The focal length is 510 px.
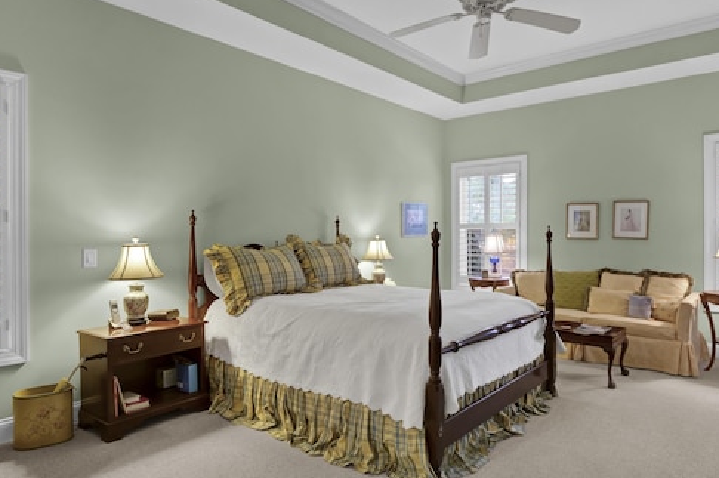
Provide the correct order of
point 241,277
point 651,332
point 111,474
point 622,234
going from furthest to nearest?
point 622,234
point 651,332
point 241,277
point 111,474

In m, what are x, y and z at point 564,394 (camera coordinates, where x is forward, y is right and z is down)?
(4.16, 1.70, 1.29)

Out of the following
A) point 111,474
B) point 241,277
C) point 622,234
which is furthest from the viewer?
point 622,234

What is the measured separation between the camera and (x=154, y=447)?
10.8 ft

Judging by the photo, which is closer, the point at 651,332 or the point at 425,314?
the point at 425,314

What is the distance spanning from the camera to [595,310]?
5382 millimetres

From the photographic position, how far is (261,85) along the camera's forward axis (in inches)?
195

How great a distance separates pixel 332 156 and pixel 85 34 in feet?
8.63

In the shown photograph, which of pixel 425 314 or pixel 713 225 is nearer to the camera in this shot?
pixel 425 314

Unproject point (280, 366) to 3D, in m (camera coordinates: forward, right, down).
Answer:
(3.51, -0.53, 0.87)

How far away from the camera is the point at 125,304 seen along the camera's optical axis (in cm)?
363

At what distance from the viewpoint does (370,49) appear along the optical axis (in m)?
5.28

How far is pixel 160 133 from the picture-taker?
418cm

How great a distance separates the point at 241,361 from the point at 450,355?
1.68 metres

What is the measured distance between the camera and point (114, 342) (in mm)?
3347

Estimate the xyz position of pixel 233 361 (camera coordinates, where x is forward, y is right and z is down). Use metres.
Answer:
(3.90, -0.94, 0.92)

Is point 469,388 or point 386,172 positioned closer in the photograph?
point 469,388

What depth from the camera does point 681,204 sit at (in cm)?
543

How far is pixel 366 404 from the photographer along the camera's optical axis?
2.95m

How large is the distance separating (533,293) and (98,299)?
4415mm

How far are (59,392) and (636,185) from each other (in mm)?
5862

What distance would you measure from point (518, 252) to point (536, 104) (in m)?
1.95

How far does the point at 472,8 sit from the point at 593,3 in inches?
62.6
